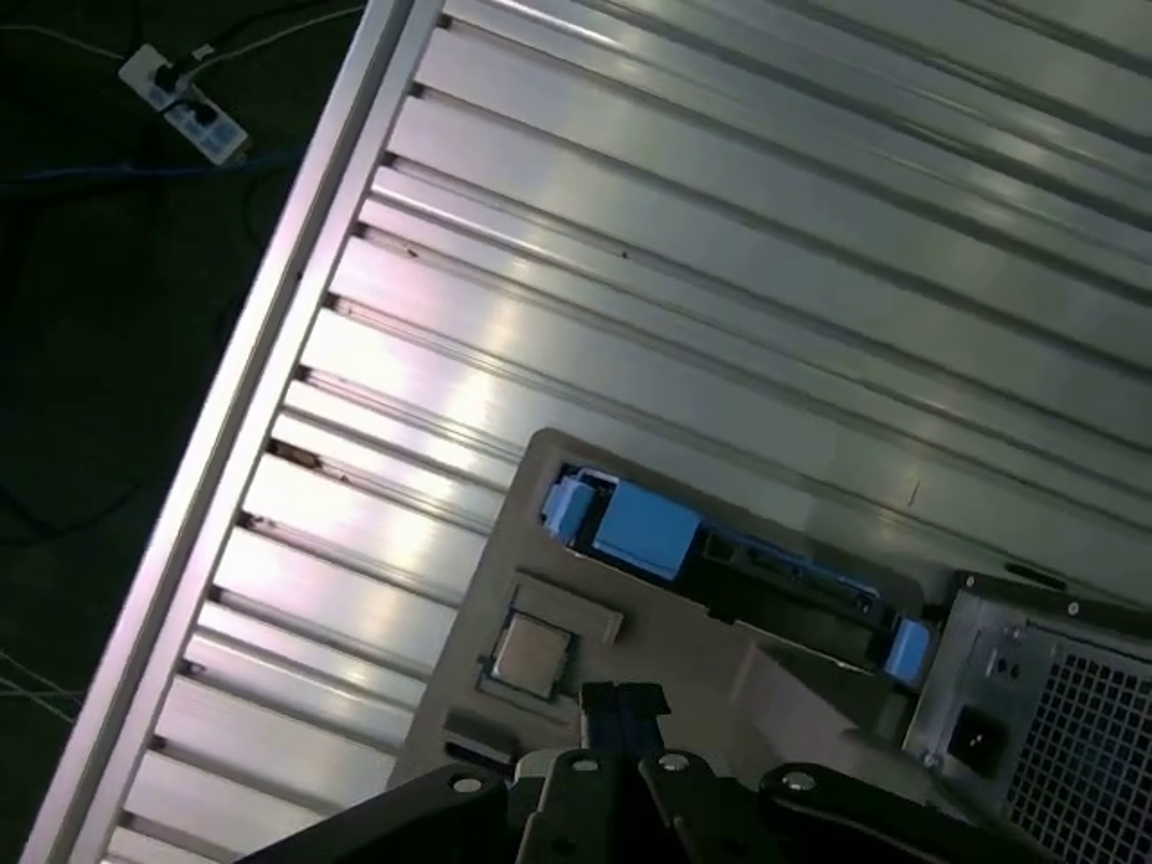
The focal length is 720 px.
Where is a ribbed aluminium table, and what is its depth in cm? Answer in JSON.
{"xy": [720, 233], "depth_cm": 37.5}
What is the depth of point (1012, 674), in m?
0.33
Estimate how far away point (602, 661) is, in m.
0.35
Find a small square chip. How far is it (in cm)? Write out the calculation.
Pixel: (524, 652)
Edges: (499, 643), (565, 669)
Size in the image = √((565 - 499)² + (669 - 643)²) = 71 px
True size ≈ 3.4 cm
Distance from the camera = focal length · true size / size in the image = 720 · 3.4 / 71 = 34.5 cm
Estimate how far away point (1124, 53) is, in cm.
38.6
